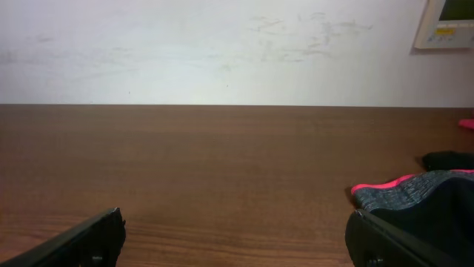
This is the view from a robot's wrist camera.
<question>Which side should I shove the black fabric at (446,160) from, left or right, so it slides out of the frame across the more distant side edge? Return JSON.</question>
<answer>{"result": "right"}</answer>
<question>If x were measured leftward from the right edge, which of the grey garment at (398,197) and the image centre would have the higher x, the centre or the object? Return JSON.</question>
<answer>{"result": "the centre"}</answer>
